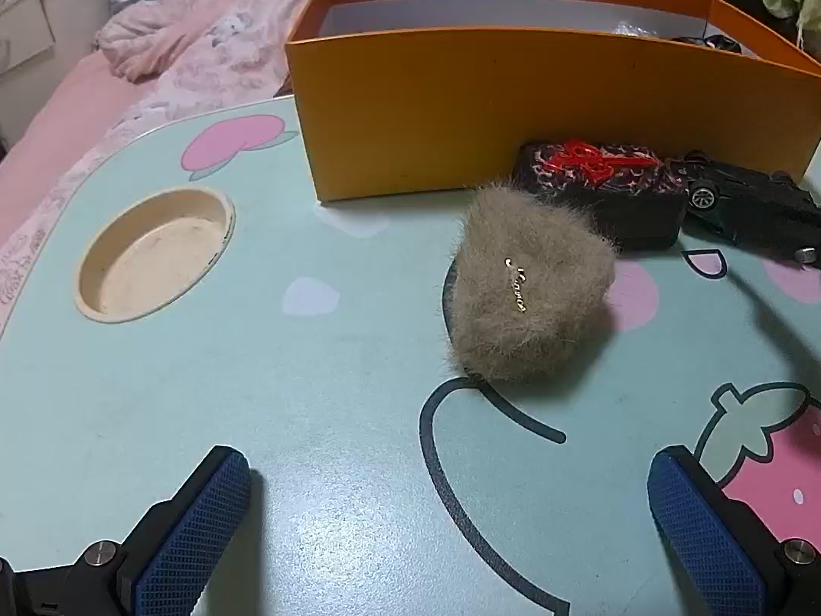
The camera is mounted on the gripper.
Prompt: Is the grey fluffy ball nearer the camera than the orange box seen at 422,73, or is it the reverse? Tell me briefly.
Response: The grey fluffy ball, by the look of it.

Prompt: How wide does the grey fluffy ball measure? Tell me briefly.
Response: Approximately 38 millimetres.

